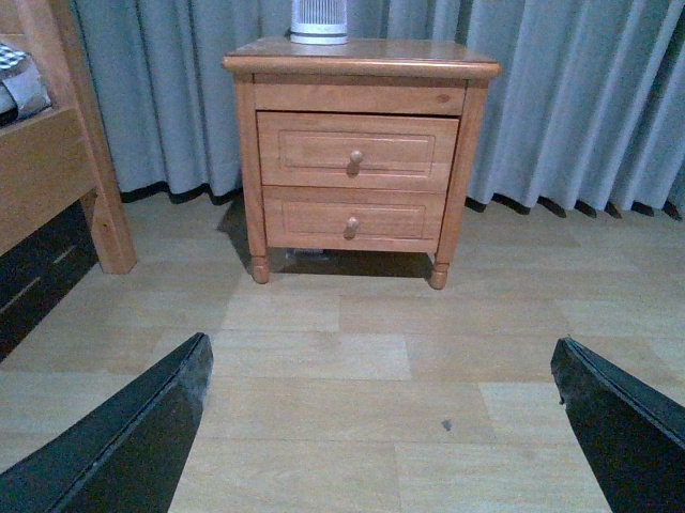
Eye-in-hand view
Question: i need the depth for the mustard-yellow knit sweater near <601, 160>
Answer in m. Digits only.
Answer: no mustard-yellow knit sweater visible

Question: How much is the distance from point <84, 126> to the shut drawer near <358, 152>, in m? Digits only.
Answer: 0.520

